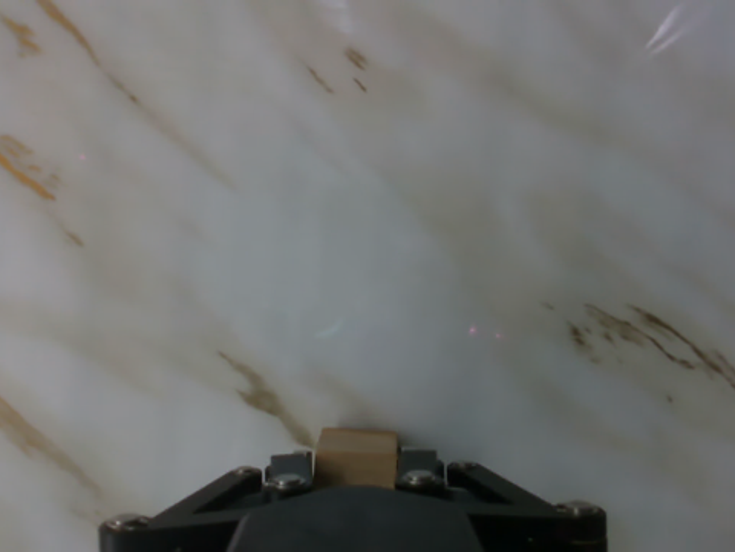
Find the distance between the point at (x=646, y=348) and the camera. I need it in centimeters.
The depth is 27.9 cm.
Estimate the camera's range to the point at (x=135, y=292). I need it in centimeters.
28.8 cm from the camera.
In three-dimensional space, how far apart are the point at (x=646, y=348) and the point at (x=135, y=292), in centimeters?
Around 21.0 cm, point to point.
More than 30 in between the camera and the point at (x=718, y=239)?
no
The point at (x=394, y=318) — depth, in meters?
Its depth is about 0.283 m.
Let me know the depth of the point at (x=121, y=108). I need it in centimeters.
The camera is 28.3 cm from the point at (x=121, y=108).
